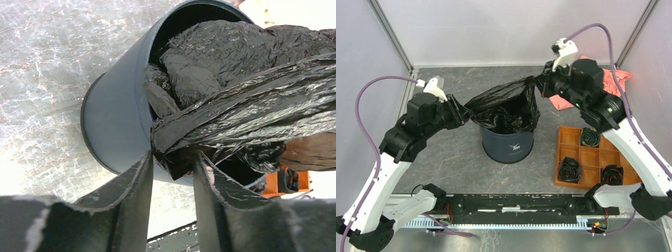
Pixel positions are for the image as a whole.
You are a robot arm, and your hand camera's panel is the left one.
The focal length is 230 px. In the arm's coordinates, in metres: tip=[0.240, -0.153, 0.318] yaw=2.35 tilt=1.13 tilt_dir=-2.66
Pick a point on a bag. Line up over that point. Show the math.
Bag: pixel (264, 89)
Spot straight below the gripper: (172, 154)
Gap right in the image ≈ 0.036 m
Gap up in the image ≈ 0.038 m
Image right, in the arm's axes = (cos(yaw), sin(yaw)) = (cos(2.35), sin(2.35)) = (-0.703, 0.711)
Image up, in the arm's axes = (-sin(yaw), cos(yaw)) = (-0.711, -0.703)
Move = gap right · image right + gap up · image up = 0.036 · (-0.703, 0.711) + 0.038 · (-0.711, -0.703) = (-0.052, -0.001) m
New position = tip + move = (0.240, -0.153) + (-0.052, -0.001) = (0.188, -0.154) m
Length of the move = √((-0.052)² + (-0.001)²) = 0.052 m
Already lined up (within 0.02 m)? 0.052 ≥ 0.02, so no
